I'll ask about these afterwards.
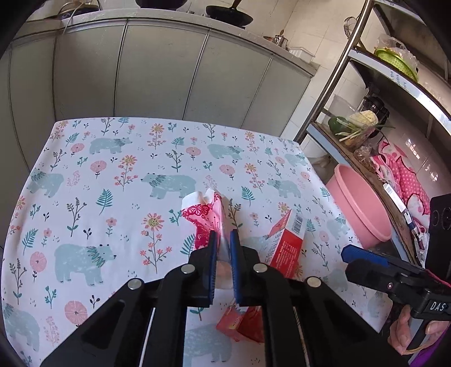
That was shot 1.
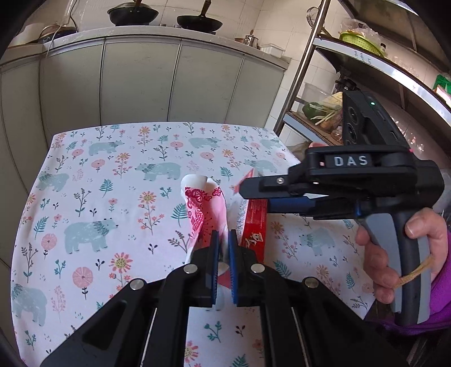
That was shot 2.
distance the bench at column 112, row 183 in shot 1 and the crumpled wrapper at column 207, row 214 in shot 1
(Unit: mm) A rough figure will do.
The Euclidean distance from the bench at column 112, row 183 in shot 1 to the crumpled wrapper at column 207, row 214 in shot 1 measures 117 millimetres.
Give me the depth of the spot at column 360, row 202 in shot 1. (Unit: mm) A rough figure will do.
The spot at column 360, row 202 in shot 1 is at a depth of 402 millimetres.
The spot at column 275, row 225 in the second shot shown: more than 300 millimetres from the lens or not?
No.
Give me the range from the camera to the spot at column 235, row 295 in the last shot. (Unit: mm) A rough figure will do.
Relative to the camera, the spot at column 235, row 295 in the last shot sits at a depth of 69 millimetres.
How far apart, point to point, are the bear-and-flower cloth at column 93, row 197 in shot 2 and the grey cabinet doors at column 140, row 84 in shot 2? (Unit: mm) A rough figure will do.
As the crow flies, the bear-and-flower cloth at column 93, row 197 in shot 2 to the grey cabinet doors at column 140, row 84 in shot 2 is 822 millimetres.
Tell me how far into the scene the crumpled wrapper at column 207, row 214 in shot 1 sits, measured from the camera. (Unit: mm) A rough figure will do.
From the lens, the crumpled wrapper at column 207, row 214 in shot 1 is about 152 millimetres away.
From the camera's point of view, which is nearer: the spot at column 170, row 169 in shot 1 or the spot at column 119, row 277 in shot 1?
Depth-wise, of the spot at column 170, row 169 in shot 1 and the spot at column 119, row 277 in shot 1, the nearer is the spot at column 119, row 277 in shot 1.
